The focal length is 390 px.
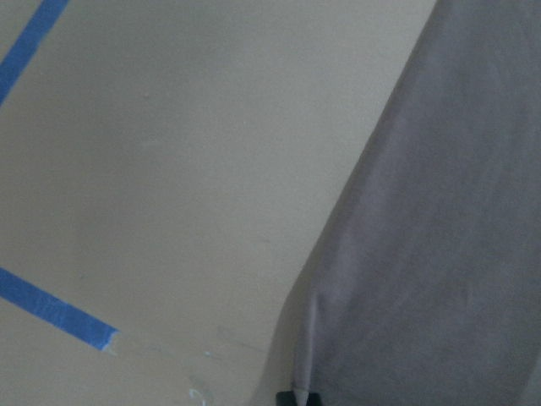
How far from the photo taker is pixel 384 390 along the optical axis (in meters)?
0.163

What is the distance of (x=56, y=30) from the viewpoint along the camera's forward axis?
17.3 cm

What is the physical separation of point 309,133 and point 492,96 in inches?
3.39

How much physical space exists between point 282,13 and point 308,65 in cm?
2.7

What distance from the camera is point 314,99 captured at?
6.89 inches

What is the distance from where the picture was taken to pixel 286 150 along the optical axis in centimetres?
17.2

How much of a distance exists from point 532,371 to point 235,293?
0.431ft

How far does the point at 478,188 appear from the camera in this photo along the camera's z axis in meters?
0.174

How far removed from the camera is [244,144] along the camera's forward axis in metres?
0.171

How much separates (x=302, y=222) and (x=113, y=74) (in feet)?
0.342

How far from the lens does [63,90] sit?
6.69 inches

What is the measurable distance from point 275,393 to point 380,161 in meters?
0.108

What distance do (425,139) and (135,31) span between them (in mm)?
138

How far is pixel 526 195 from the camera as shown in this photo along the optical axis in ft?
0.574

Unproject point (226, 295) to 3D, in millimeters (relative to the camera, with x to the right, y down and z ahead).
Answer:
(-19, 38, 164)

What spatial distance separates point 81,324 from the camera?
160 mm

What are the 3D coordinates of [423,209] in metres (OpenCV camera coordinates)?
(0.067, 0.002, 0.172)

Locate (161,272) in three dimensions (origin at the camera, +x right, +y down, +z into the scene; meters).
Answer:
(-0.046, 0.028, 0.164)
